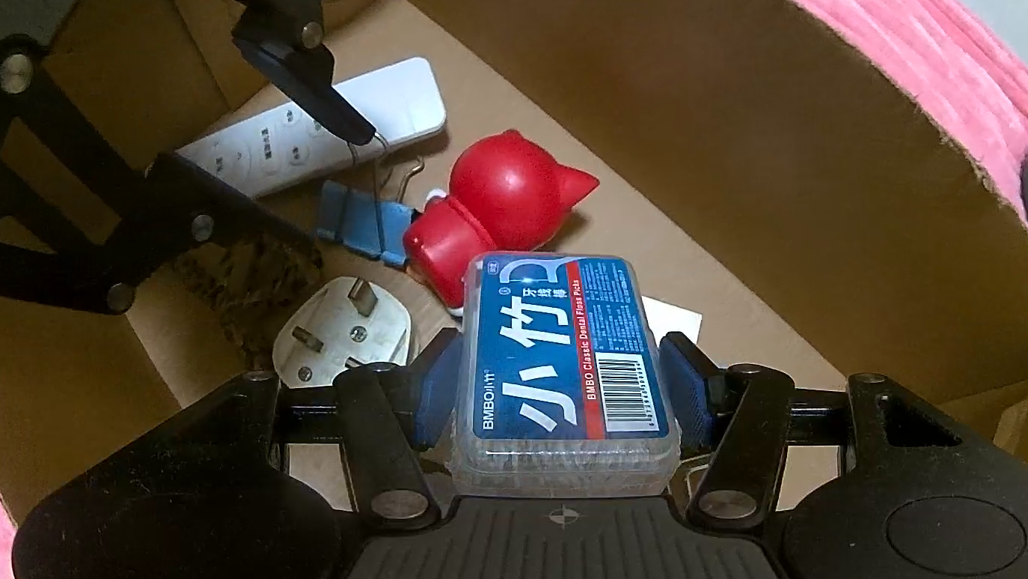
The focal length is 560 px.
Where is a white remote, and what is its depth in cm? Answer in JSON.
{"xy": [279, 148], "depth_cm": 21.2}
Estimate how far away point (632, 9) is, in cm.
16.7
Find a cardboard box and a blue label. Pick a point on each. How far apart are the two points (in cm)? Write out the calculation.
Cardboard box: at (778, 192), depth: about 17.8 cm
Blue label: at (565, 368), depth: about 13.3 cm
Gap across the image: about 8.4 cm
Depth gap = 17.8 - 13.3 = 4.5 cm
Total distance = sqrt(gap across the image^2 + depth gap^2) = sqrt(8.4^2 + 4.5^2) = 9.5 cm
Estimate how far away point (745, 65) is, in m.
0.152
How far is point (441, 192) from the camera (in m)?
0.221
